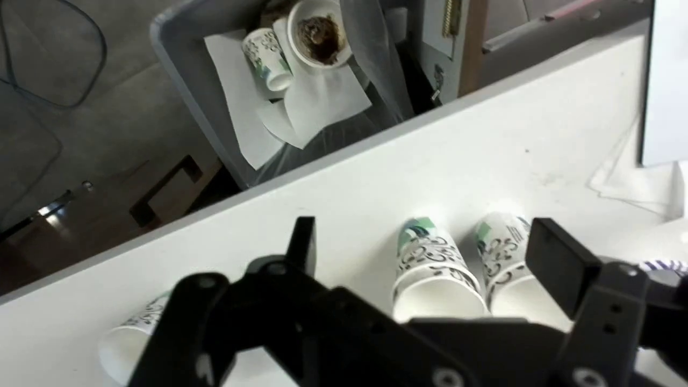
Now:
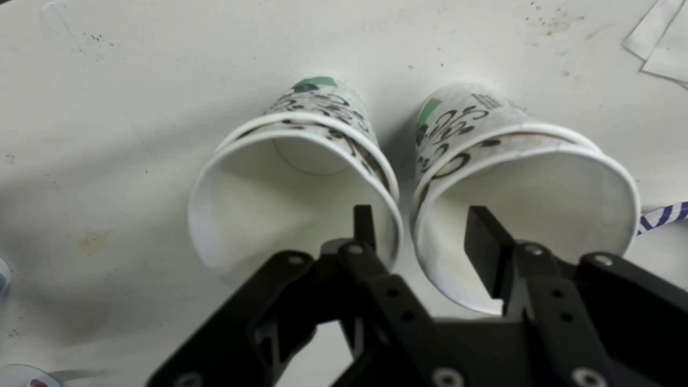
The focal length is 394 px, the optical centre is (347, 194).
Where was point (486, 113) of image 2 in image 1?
[516, 245]
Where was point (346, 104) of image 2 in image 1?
[446, 243]
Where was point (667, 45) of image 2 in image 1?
[611, 184]
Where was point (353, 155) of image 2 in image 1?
[462, 279]
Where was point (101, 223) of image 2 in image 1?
hidden
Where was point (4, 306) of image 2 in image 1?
hidden
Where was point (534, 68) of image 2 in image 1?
[538, 200]
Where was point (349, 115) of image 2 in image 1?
[451, 253]
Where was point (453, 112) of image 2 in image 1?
[499, 240]
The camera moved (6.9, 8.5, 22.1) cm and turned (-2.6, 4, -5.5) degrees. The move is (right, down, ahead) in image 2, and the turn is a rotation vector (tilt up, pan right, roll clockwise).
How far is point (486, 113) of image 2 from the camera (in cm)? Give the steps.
In image 1: (516, 245)
Lens distortion: small
With the camera's turn undone = (516, 245) rotated by (2.6, -4, 5.5) degrees = (479, 240)
Parallax in y = 240 - 113 = 127 px
Pixels from centre = 240 - 194 = 46 px
Depth = (focal length × move down - pixels from centre × move ahead) / parallax = (394 × 8.5 - 46 × 22.1) / 127 = (3349 - 1016.6) / 127 = 2332.4 / 127 = 18.4 cm
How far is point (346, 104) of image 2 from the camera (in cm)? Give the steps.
In image 1: (446, 243)
Lens distortion: small
With the camera's turn undone = (446, 243) rotated by (2.6, -4, 5.5) degrees = (413, 232)
Parallax in y = 232 - 104 = 128 px
Pixels from centre = 232 - 194 = 38 px
Depth = (focal length × move down - pixels from centre × move ahead) / parallax = (394 × 8.5 - 38 × 22.1) / 128 = (3349 - 839.8) / 128 = 2509.2 / 128 = 19.6 cm
